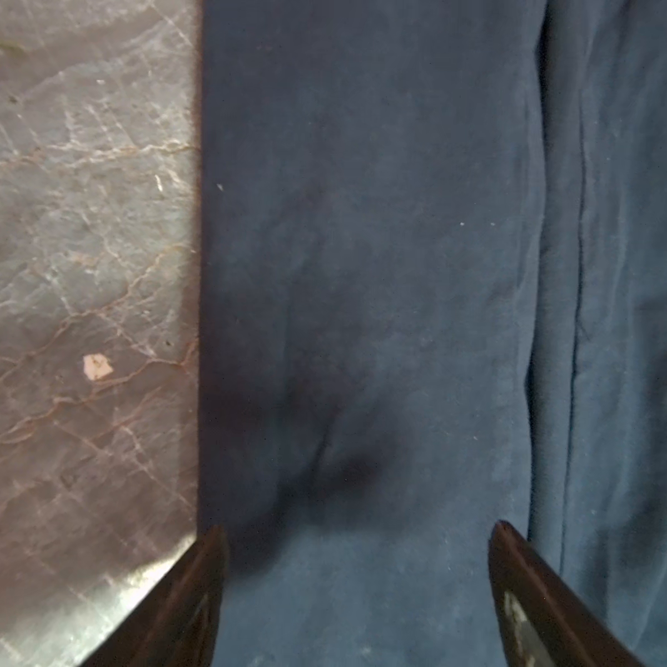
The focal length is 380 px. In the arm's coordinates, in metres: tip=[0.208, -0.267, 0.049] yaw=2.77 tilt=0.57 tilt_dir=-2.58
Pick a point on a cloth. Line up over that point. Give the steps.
Cloth: at (377, 260)
Where the gripper would land: (315, 487)
Gap right in the image: about 0.020 m
Gap up in the image: about 0.073 m
Image right, in the arm's axes = (cos(yaw), sin(yaw)) = (cos(2.77), sin(2.77)) = (-0.932, 0.363)
Image up, in the arm's axes = (-sin(yaw), cos(yaw)) = (-0.363, -0.932)
Move = gap right * image right + gap up * image up = 0.020 * (-0.932, 0.363) + 0.073 * (-0.363, -0.932) = (-0.045, -0.061) m
New position = tip + move = (0.208, -0.267) + (-0.045, -0.061) = (0.163, -0.328) m
Distance to move = sqrt((-0.045)^2 + (-0.061)^2) = 0.076 m
Already lined up (within 0.02 m)? 0.076 >= 0.02, so no
